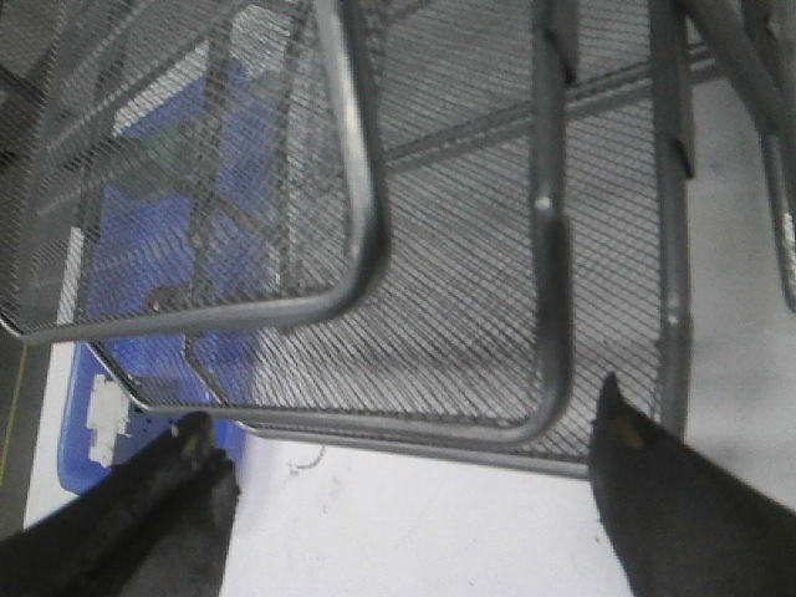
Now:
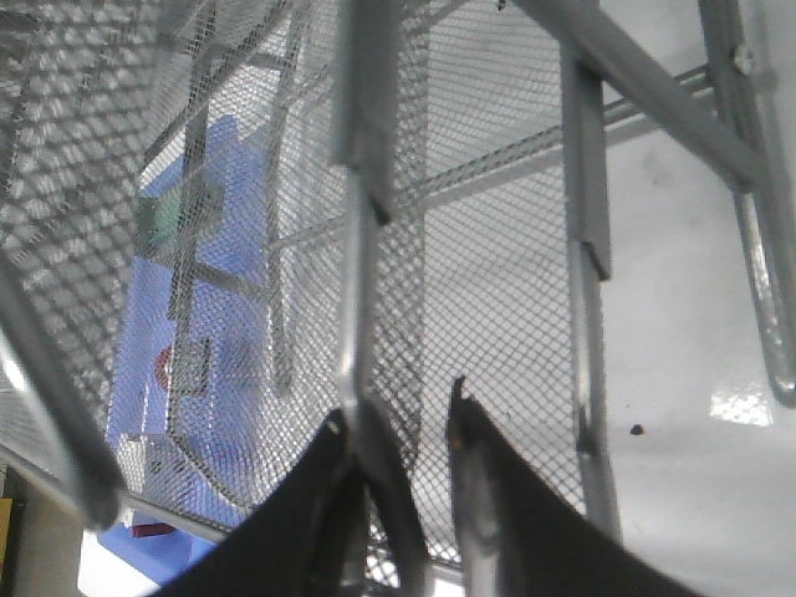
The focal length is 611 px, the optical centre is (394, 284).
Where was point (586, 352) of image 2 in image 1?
[672, 238]
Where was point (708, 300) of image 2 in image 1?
[728, 231]
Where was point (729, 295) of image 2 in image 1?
[747, 226]
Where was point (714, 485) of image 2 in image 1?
[729, 384]
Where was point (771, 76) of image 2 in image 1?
[790, 46]
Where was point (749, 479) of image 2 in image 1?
[761, 377]
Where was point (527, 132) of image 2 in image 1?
hidden
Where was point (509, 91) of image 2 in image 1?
hidden
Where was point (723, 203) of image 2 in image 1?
[744, 150]
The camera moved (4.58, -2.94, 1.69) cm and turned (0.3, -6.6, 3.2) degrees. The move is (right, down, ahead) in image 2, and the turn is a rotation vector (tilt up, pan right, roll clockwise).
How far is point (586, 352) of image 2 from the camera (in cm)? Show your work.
Match in image 1: (672, 238)
Lens distortion: small
With the camera's turn undone = (672, 238) rotated by (-0.3, 6.6, -3.2) degrees = (759, 220)
Shift in x = 759 − 586 = 173 px
Pixels from centre = 759 − 394 = 365 px
Depth = (focal length × move right − pixels from centre × move ahead) ÷ shift = (611 × 4.58 − 365 × 1.69) ÷ 173 = (2798.38 − 616.85) ÷ 173 = 2181.53 ÷ 173 = 12.6 cm
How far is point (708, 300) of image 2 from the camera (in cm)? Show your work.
Match in image 1: (728, 231)
Lens distortion: small
With the camera's turn undone = (728, 231) rotated by (-0.3, 6.6, -3.2) degrees = (822, 208)
Shift in x = 822 − 708 = 114 px
Pixels from centre = 822 − 394 = 428 px
Depth = (focal length × move right − pixels from centre × move ahead) ÷ shift = (611 × 4.58 − 428 × 1.69) ÷ 114 = (2798.38 − 723.32) ÷ 114 = 2075.06 ÷ 114 = 18.2 cm
